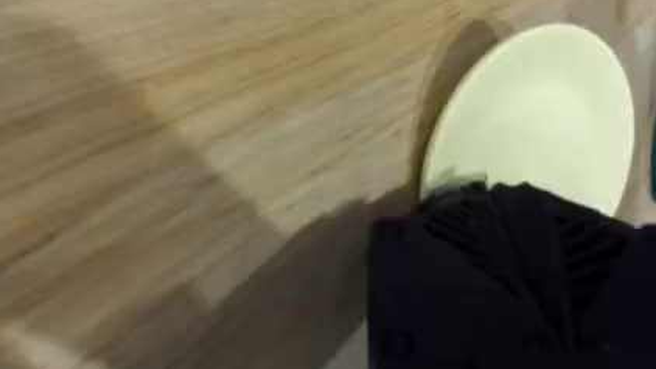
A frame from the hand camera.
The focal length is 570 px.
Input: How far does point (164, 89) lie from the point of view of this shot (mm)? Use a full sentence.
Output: Point (164, 89) lies at roughly 115 millimetres from the camera.
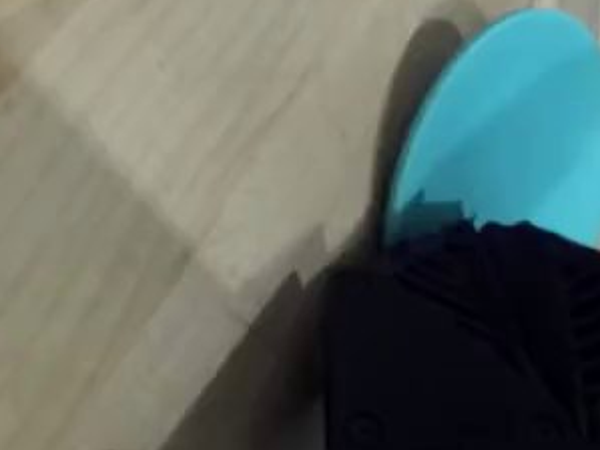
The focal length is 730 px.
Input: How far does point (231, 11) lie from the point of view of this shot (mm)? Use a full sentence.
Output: Point (231, 11) lies at roughly 126 millimetres from the camera.
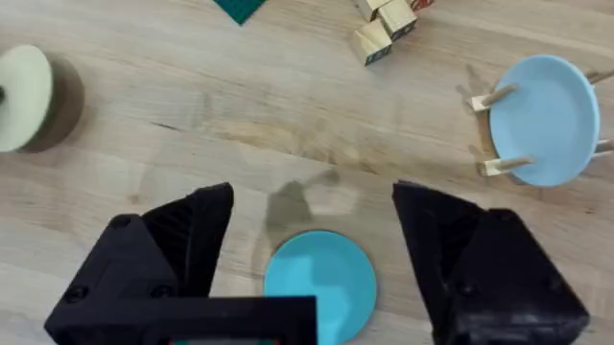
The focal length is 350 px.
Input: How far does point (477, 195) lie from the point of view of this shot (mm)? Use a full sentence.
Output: Point (477, 195) lies at roughly 369 millimetres from the camera.
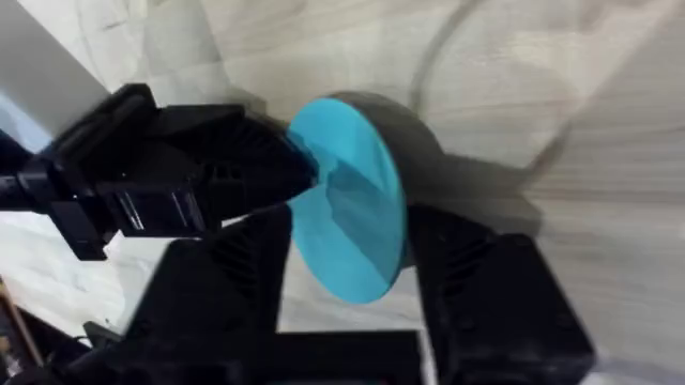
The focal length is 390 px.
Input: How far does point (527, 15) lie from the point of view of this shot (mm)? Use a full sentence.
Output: Point (527, 15) lies at roughly 160 millimetres from the camera.
